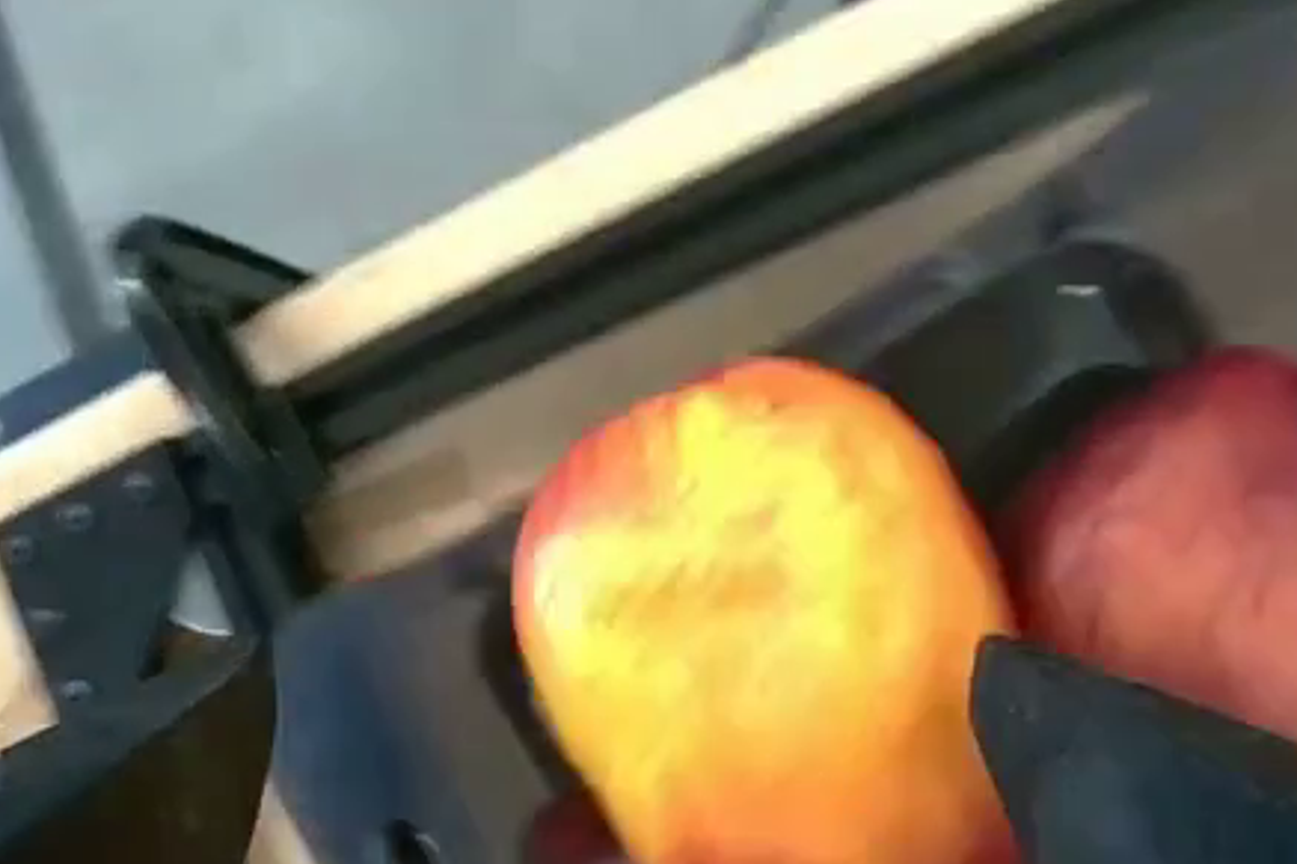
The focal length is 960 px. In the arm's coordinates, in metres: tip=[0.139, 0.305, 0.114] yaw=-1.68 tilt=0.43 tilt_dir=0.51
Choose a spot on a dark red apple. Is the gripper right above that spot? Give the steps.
Dark red apple: pixel (1248, 544)
Going straight down, the gripper lands at: (675, 630)
Error right in the image ~ 0.081 m
Error up in the image ~ 0.013 m
Image right, in the arm's axes = (cos(yaw), sin(yaw)) = (cos(-1.68), sin(-1.68)) = (-0.109, -0.994)
Image up, in the arm's axes = (-sin(yaw), cos(yaw)) = (0.994, -0.109)
Move = error right * image right + error up * image up = 0.081 * (-0.109, -0.994) + 0.013 * (0.994, -0.109) = (0.004, -0.082) m
Goal = tip + move = (0.139, 0.305) + (0.004, -0.082) = (0.143, 0.223) m
Distance to move = sqrt(0.004**2 + (-0.082)**2) = 0.082 m
Lined up (within 0.02 m)? 0.082 >= 0.02, so no
